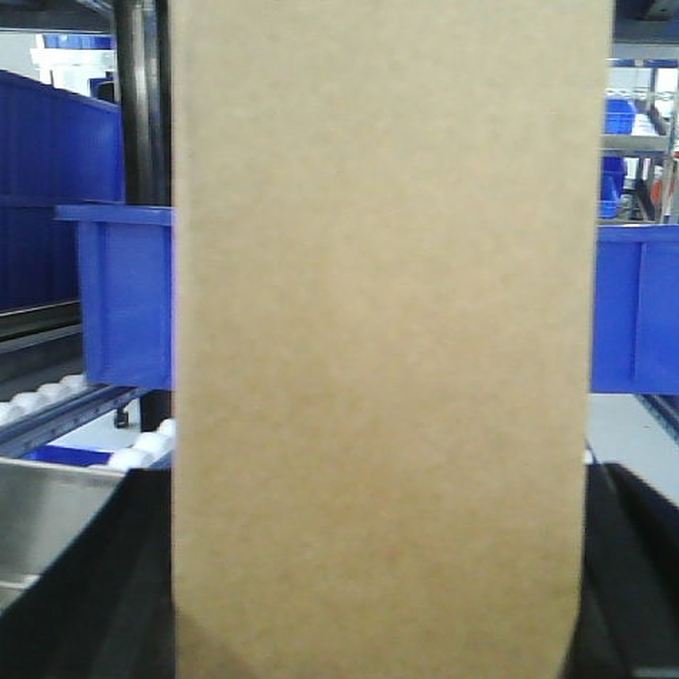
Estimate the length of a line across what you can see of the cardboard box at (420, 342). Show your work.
Physical size: about 4.6 cm
Opposite edges: (177, 342), (589, 342)
Size in pixels = 589 - 177 = 412 px
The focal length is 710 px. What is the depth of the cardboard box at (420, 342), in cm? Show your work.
Depth = focal length * physical size / size in pixels = 710 * 4.6 / 412 = 7.9 cm
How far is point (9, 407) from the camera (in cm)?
57.8
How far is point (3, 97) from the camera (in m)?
0.87
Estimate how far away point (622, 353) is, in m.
0.68
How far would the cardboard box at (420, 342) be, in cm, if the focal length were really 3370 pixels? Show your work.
Depth = focal length * physical size / size in pixels = 3370 * 4.6 / 412 = 37.6 cm
